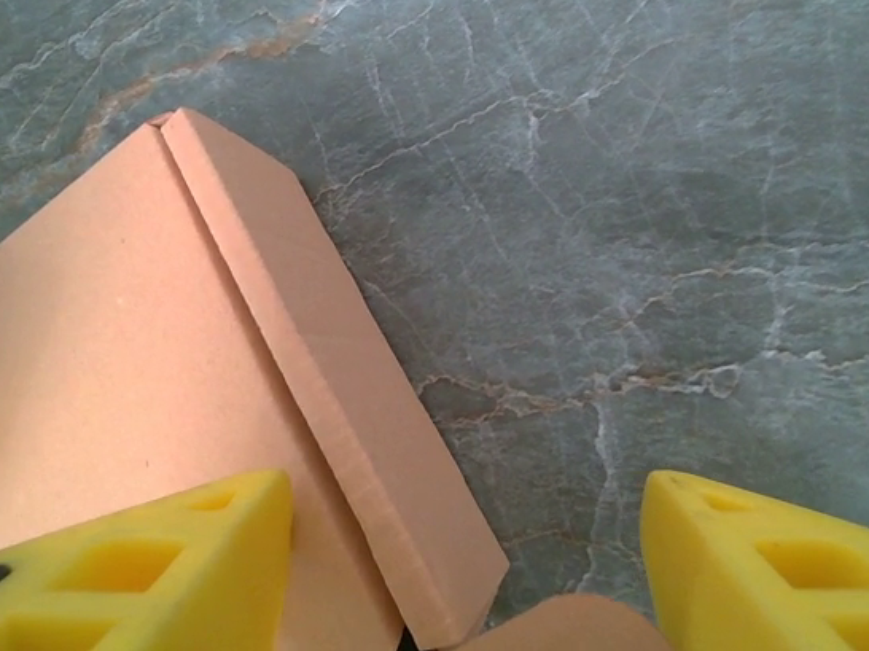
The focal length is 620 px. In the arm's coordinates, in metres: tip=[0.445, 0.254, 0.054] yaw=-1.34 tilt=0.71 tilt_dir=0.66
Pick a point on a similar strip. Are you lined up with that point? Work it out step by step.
Similar strip: at (327, 382)
Where the gripper would land, going straight down: (526, 468)
Offset right in the picture ≈ -0.023 m
Offset up in the picture ≈ 0.018 m
Picture right, in the arm's axes = (cos(yaw), sin(yaw)) = (cos(-1.34), sin(-1.34)) = (0.229, -0.973)
Picture up, in the arm's axes = (-sin(yaw), cos(yaw)) = (0.973, 0.229)
Move = offset right · picture right + offset up · picture up = -0.023 · (0.229, -0.973) + 0.018 · (0.973, 0.229) = (0.012, 0.027) m
Goal = tip + move = (0.445, 0.254) + (0.012, 0.027) = (0.457, 0.281) m
Length of the move = √(0.012² + 0.027²) = 0.030 m
Lined up (within 0.02 m)? 0.030 ≥ 0.02, so no
